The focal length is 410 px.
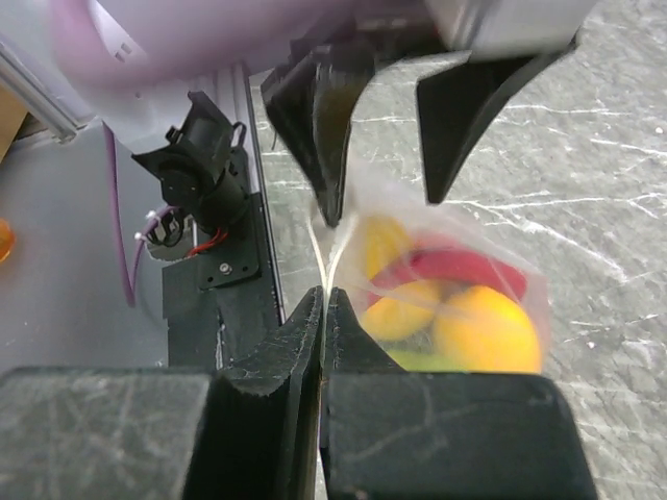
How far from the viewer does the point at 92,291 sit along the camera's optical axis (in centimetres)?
47.4

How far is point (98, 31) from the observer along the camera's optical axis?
0.942 feet

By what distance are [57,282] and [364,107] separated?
1.445 ft

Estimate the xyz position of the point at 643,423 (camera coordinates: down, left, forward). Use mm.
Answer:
(132, -227, 304)

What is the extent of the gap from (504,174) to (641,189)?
0.13 metres

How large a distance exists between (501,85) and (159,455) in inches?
8.11

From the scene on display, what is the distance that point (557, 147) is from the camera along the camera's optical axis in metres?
0.44

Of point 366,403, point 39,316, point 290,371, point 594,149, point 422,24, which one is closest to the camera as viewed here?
point 366,403

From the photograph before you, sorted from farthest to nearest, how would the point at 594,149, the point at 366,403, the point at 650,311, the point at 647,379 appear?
1. the point at 594,149
2. the point at 650,311
3. the point at 647,379
4. the point at 366,403

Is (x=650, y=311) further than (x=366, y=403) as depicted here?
Yes

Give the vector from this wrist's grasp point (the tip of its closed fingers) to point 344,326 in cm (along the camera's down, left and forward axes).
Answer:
(0.2, -0.6, -4.5)

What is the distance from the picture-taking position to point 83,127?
2.112 feet

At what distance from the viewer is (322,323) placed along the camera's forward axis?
110mm

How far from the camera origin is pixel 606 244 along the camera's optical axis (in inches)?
14.92

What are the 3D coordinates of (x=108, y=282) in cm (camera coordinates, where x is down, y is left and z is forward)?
(4.1, 27.1, 47.5)

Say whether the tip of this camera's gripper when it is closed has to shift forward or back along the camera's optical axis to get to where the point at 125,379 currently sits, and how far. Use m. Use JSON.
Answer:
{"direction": "back", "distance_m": 0.116}

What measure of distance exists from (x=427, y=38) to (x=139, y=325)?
410 millimetres

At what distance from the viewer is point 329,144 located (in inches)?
7.43

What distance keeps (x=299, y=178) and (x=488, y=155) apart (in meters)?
0.22

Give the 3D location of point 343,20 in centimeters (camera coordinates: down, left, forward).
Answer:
(-8.7, -0.1, 15.5)

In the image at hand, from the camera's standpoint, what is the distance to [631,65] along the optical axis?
48.0 cm

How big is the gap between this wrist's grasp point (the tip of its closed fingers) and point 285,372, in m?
0.07

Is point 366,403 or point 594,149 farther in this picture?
point 594,149

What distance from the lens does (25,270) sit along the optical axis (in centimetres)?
51.4

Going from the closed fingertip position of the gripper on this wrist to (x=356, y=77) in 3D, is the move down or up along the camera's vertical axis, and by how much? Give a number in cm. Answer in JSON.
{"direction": "up", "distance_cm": 8.0}

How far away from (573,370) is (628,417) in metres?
0.05

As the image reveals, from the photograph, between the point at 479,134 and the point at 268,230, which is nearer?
the point at 479,134
